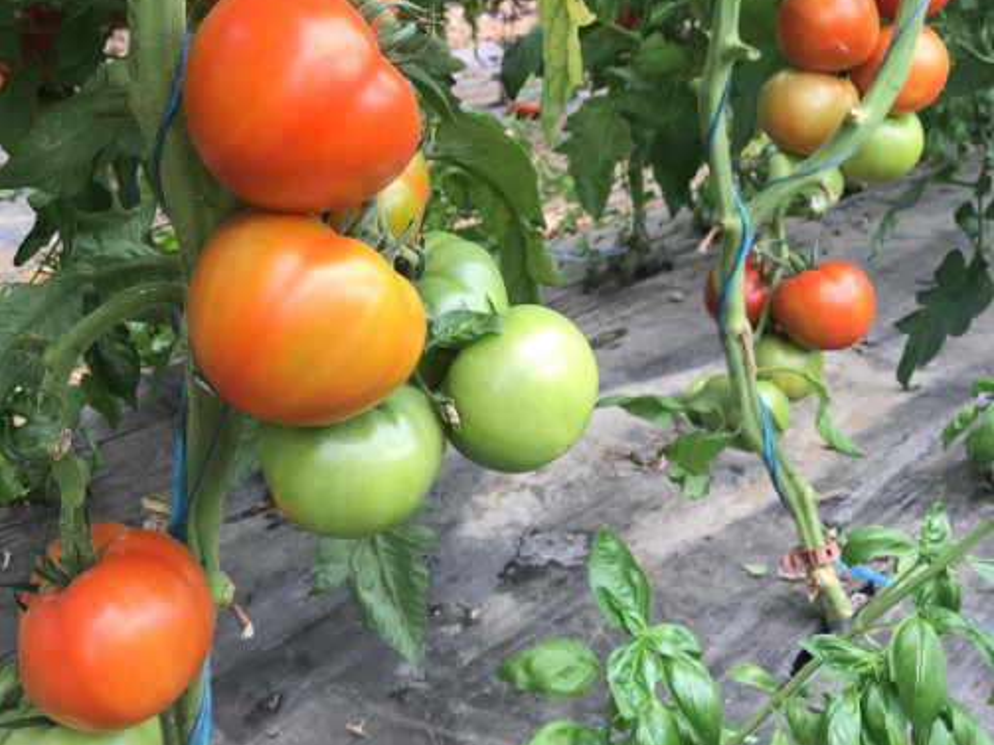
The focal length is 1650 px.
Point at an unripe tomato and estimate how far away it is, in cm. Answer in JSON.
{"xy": [301, 321], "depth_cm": 53.0}
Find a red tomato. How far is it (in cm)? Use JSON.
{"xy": [297, 99], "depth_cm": 51.5}
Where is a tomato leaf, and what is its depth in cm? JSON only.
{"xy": [384, 581], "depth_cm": 74.1}
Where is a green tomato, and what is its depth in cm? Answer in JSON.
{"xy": [354, 467], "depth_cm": 58.1}
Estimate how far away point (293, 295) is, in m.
0.53
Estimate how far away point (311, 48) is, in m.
0.52
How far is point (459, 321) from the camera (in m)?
0.62
